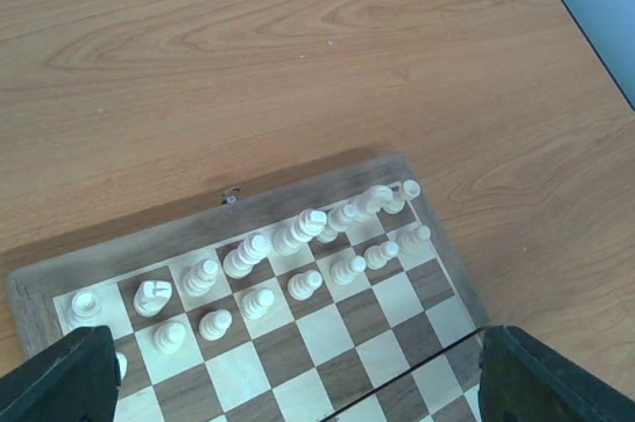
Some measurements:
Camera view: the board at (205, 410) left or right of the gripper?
Left

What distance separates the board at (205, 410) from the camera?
290 millimetres

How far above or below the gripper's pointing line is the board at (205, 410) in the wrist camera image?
Down: 171 millimetres

